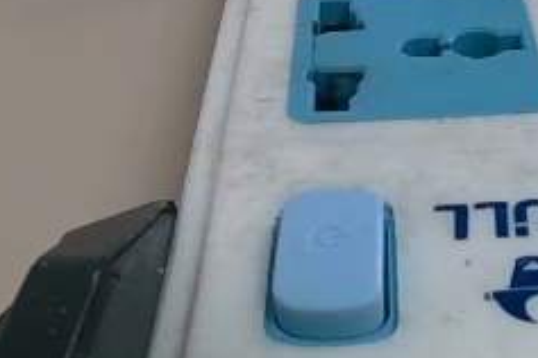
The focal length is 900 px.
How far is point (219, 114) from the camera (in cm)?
11.5
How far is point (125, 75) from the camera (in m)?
0.171
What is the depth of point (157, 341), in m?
0.086
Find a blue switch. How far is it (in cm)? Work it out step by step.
Pixel: (330, 291)
Edges: (273, 266), (391, 266)
Apparent size = 391 - 273 = 118 px
Actual size ~ 1.1 cm
Distance = focal length * actual size / apparent size = 900 * 1.1 / 118 = 8.4 cm
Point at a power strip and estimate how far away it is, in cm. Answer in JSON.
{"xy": [446, 347], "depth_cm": 8.1}
